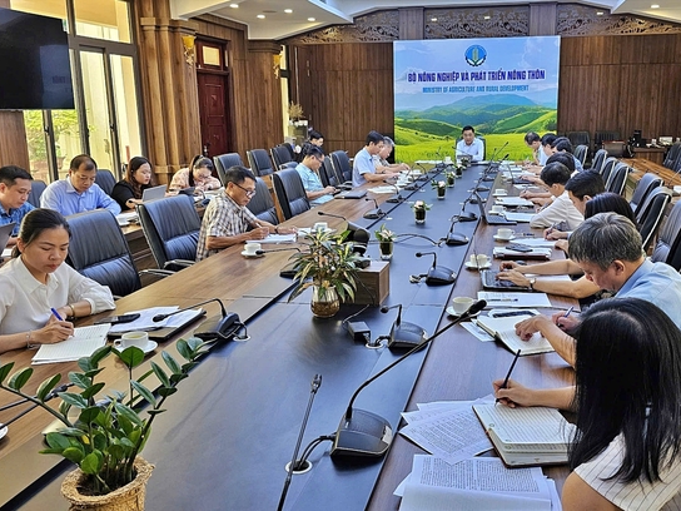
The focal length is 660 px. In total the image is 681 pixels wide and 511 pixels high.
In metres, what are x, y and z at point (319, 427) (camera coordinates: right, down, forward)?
(-0.05, 0.40, 1.52)

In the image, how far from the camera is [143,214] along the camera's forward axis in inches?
137

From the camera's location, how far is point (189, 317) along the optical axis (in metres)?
2.35

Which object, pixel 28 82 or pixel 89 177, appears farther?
pixel 28 82

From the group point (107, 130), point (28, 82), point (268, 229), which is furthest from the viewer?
point (107, 130)

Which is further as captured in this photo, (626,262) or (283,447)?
(626,262)

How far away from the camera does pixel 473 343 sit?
79.6 inches

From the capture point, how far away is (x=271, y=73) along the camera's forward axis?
10586 mm

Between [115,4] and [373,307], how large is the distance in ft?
20.8

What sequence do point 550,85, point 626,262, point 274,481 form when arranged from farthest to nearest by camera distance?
point 550,85, point 626,262, point 274,481

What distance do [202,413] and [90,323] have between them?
0.95m

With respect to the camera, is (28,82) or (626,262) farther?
(28,82)

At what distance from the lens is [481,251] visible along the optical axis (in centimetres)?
335

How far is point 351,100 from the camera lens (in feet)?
39.9

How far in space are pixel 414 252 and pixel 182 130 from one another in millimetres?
5461

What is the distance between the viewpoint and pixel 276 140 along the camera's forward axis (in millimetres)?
10952

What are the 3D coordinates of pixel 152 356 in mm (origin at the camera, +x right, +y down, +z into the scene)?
(-579, 310, 2054)

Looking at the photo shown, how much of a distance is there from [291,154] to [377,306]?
7.27m

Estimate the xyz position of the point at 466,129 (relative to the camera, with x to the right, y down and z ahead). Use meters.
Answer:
(1.76, -1.76, 9.18)

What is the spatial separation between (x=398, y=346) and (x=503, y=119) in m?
9.88

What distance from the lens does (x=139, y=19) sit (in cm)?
760

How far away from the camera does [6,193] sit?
4008mm

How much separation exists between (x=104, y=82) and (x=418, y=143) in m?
5.93
